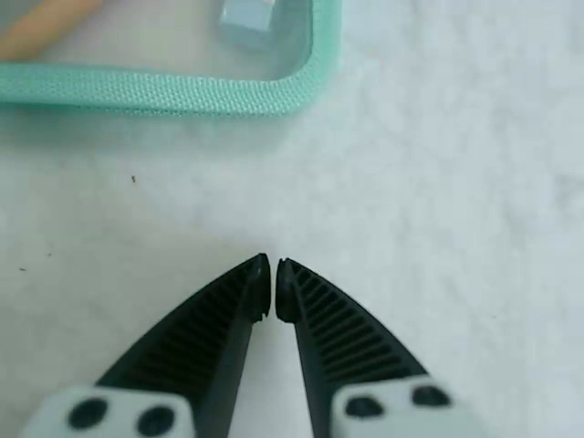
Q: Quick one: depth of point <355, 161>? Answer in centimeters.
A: 17.8
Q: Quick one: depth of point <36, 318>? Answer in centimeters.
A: 15.8
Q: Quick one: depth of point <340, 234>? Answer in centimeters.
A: 17.4
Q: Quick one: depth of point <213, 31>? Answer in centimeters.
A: 16.6
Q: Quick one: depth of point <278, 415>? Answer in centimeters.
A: 16.1
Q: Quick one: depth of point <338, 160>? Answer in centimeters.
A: 17.7
